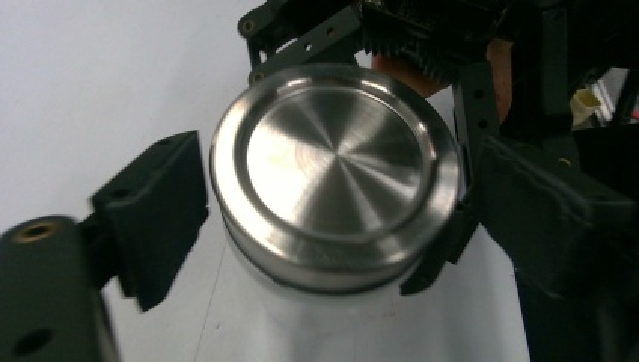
Between the white container at (324, 323) and the lid at (336, 168), the distance is 14.7 centimeters.
The estimated distance from the spot at pixel (383, 334) to the spot at pixel (532, 166) is 16.1 centimeters.
Of the two, the lid at (336, 168) and the white container at (324, 323), the one nearest the camera is the lid.
In camera coordinates, the spot at pixel (109, 245) has a depth of 6.6 centimeters.
The estimated distance from the spot at pixel (195, 68) to the spot at pixel (574, 278) is 32.1 centimeters.
The distance from the camera to the spot at pixel (574, 278) is 6.6 centimeters.
The direct distance between the spot at pixel (574, 193) and the spot at pixel (330, 154) works out to 5.6 centimeters.
Seen from the camera, the spot at pixel (574, 193) lies at a depth of 6.4 centimeters.
